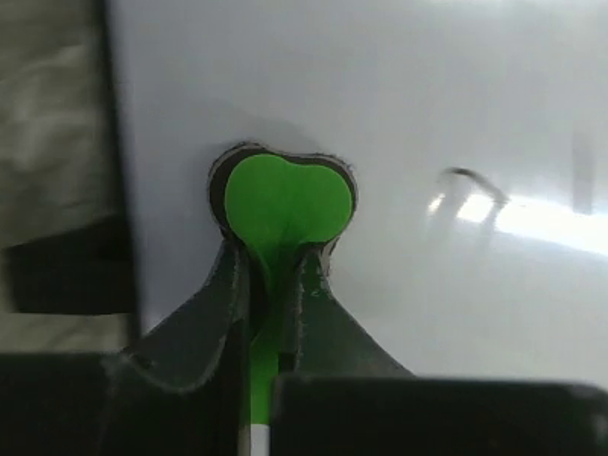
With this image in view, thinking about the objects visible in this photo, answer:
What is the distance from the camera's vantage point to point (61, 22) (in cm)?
15.5

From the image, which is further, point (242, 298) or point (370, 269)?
point (370, 269)

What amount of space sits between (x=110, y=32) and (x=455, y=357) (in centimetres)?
13.0

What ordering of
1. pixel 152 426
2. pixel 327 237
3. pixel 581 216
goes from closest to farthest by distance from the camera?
1. pixel 152 426
2. pixel 327 237
3. pixel 581 216

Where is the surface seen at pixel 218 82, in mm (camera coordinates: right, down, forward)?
(-22, -37, 149)

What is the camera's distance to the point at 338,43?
0.141 meters

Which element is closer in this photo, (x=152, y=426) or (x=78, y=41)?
(x=152, y=426)

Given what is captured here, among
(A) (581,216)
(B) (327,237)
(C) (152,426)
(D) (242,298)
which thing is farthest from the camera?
(A) (581,216)

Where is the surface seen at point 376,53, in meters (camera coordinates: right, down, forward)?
(0.017, -0.042, 0.140)

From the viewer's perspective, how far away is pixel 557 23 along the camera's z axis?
134 mm

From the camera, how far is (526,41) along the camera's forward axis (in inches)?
5.35

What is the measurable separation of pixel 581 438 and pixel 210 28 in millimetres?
132

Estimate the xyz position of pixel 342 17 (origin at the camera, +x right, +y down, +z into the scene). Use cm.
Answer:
(0.9, -5.0, 13.8)

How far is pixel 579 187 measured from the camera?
154 mm

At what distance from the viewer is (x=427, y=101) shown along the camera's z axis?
5.66 inches

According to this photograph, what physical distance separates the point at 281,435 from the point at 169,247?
133 millimetres

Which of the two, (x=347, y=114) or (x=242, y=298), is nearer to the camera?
(x=242, y=298)

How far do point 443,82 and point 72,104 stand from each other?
10.1 centimetres

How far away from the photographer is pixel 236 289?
0.109 meters

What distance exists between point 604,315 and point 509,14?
8.9 centimetres

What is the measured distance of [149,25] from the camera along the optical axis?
14.4 cm

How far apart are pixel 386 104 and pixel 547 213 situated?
5.3cm

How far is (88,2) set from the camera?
158 millimetres
